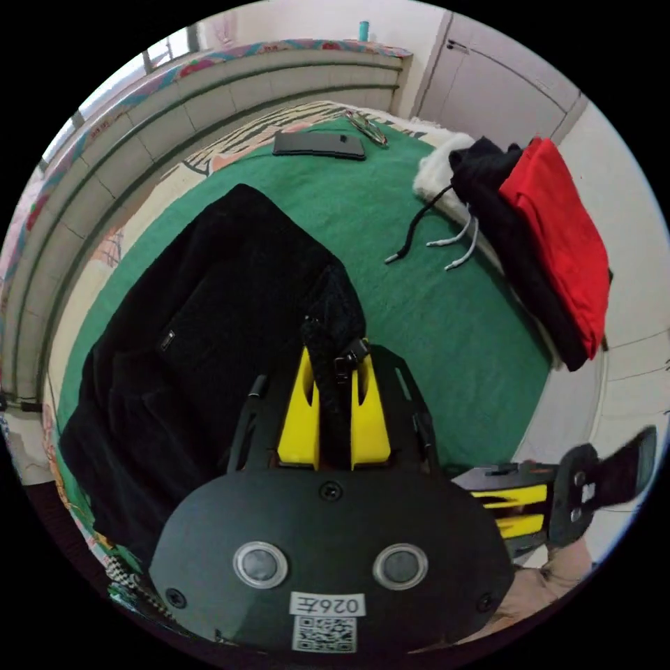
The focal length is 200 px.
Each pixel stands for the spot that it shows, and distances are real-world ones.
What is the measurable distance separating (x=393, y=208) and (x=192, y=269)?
12.33 inches

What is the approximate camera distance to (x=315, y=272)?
0.22m

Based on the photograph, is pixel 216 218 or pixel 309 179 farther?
pixel 309 179

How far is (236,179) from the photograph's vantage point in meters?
0.26

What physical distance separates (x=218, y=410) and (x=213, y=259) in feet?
0.58

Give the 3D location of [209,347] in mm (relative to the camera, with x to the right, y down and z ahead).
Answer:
(-141, 6, 187)

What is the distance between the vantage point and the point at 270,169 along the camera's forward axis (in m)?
0.27

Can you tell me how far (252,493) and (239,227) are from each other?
26.9 cm

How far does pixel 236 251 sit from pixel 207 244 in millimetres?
43

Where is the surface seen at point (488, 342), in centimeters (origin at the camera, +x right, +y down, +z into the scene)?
(23.3, 0.1, 25.3)

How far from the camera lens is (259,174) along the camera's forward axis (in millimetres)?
264

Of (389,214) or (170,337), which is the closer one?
(170,337)

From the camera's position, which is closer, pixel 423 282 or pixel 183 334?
pixel 183 334

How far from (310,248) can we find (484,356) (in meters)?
0.29

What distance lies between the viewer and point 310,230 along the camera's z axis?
256mm

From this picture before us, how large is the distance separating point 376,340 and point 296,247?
5.91 inches

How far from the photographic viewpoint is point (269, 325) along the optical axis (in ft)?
0.65

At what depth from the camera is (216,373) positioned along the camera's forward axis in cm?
18.4

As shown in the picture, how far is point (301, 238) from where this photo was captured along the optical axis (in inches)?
8.80

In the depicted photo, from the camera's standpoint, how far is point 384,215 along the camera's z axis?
27.1 centimetres

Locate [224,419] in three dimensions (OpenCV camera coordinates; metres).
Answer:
(-0.121, 0.082, 0.178)
